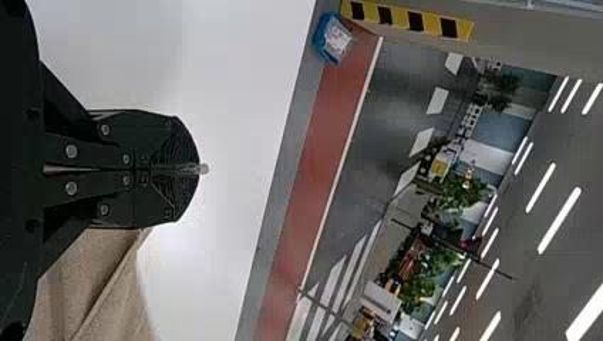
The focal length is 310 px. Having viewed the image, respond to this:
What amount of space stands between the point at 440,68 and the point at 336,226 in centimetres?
376.4

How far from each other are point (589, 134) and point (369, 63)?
18.243ft

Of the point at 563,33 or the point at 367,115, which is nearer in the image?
the point at 563,33

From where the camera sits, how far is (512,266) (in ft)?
21.248

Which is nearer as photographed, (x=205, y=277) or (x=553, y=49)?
(x=205, y=277)

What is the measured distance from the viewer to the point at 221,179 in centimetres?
41.8

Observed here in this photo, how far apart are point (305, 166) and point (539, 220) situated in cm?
608.6

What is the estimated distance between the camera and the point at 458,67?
24.326 ft

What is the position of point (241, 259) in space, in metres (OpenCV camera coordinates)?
(-0.107, 0.160, 0.545)

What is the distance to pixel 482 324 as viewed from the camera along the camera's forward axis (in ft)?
21.440

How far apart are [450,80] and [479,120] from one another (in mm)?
7934

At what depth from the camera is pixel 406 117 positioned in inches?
193.48

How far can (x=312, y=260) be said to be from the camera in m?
3.698

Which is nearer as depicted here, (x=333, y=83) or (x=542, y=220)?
(x=333, y=83)

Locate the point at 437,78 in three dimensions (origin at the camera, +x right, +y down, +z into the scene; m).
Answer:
(2.576, -1.720, 5.824)

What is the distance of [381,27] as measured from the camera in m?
2.214

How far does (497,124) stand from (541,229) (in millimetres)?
9095

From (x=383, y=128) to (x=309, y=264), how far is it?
199.3cm

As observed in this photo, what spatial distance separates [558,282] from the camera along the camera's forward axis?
4.193 meters

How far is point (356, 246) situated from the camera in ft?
18.352

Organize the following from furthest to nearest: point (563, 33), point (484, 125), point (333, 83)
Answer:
point (484, 125) > point (333, 83) > point (563, 33)

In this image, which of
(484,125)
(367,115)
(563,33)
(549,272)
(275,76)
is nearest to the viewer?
(275,76)

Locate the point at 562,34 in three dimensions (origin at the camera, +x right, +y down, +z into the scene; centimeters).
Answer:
(121.5, -62.7, 142.2)
